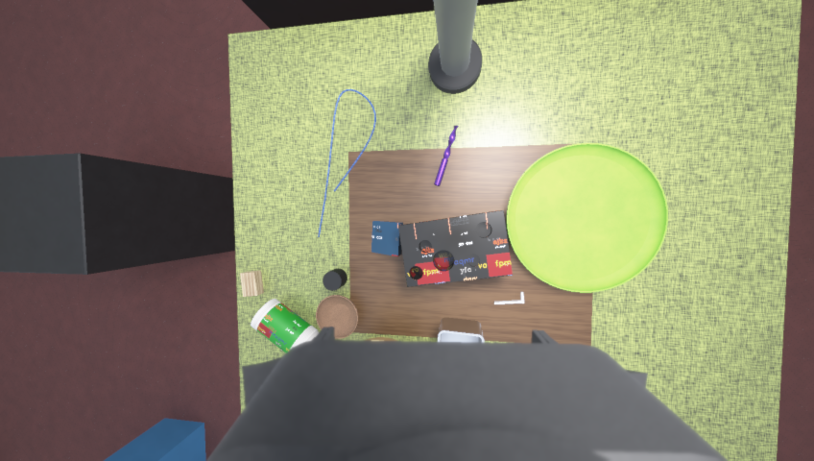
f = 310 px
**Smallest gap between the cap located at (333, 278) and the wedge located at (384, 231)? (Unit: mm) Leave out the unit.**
64

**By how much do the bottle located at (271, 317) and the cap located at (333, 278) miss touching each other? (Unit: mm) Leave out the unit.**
79

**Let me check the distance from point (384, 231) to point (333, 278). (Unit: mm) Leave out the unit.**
124

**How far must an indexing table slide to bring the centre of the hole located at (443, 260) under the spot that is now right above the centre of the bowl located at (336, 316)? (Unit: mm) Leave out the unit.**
230

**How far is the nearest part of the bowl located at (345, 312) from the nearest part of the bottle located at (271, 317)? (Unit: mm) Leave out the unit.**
7

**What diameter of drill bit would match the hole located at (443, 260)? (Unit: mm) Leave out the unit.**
33

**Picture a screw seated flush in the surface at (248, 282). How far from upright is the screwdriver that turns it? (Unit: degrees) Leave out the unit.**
0

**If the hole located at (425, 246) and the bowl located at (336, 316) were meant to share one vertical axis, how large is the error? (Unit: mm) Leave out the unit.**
219

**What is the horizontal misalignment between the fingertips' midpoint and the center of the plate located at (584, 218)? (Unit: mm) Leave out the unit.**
215

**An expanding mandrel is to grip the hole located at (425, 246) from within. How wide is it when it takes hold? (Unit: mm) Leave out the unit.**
20

